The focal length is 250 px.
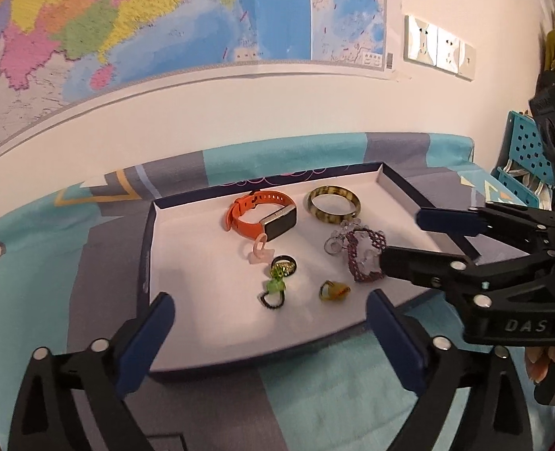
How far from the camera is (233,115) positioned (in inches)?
11.67

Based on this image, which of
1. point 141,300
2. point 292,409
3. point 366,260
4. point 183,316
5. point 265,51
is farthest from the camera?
point 265,51

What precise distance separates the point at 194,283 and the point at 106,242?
132mm

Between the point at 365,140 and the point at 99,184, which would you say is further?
the point at 365,140

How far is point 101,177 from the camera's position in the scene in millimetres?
266

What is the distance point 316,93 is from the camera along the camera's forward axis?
1.017 ft

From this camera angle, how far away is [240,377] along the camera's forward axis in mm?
141

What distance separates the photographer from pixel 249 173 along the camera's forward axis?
1.072 feet

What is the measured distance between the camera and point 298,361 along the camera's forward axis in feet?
0.495

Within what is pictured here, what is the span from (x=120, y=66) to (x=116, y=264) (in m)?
0.236

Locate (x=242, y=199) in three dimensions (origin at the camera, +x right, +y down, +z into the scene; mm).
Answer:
(-37, -28, 258)

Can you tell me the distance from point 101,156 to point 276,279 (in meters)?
0.284

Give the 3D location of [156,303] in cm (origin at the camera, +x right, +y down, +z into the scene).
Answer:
(-5.1, 3.3, 9.1)

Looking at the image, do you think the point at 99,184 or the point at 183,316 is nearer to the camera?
the point at 183,316

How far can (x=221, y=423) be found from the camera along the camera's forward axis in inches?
4.53

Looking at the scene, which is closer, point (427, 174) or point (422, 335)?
point (422, 335)

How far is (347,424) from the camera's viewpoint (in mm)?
113

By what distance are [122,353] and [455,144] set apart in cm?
63.5

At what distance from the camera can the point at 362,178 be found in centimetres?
31.1

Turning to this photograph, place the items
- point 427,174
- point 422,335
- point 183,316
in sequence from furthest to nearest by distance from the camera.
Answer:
point 427,174, point 183,316, point 422,335

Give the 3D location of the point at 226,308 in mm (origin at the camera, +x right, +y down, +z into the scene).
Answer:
(-40, 65, 181)

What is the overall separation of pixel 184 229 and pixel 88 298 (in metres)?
0.127
